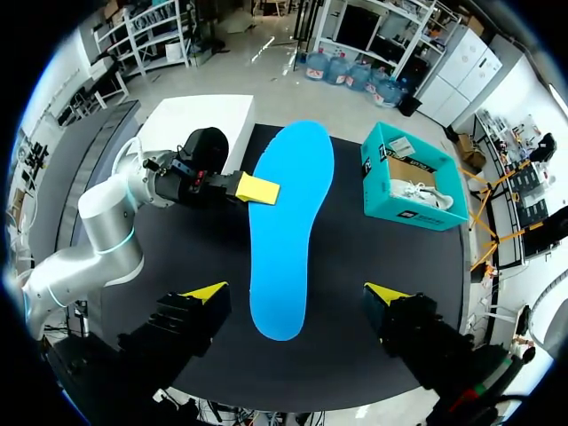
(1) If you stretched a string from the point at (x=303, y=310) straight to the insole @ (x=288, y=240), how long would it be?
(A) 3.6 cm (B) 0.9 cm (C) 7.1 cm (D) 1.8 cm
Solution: (C) 7.1 cm
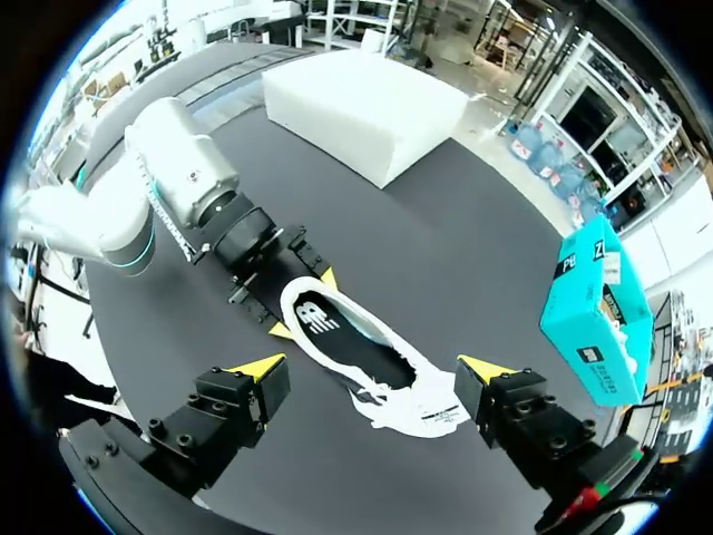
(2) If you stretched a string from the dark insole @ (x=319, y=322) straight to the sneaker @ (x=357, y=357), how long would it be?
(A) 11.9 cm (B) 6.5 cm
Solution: (B) 6.5 cm
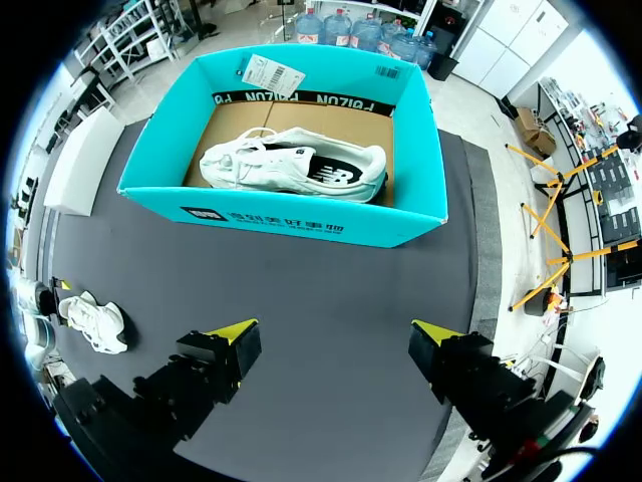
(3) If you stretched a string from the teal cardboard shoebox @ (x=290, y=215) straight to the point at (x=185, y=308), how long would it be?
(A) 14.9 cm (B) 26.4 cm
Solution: (B) 26.4 cm
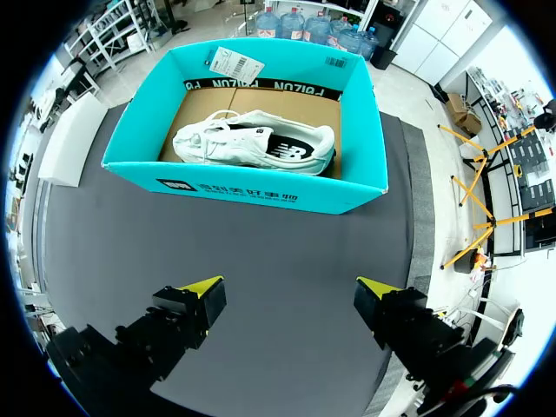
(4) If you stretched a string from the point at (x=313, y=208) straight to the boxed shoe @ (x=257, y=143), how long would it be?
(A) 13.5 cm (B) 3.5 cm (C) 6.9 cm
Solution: (A) 13.5 cm
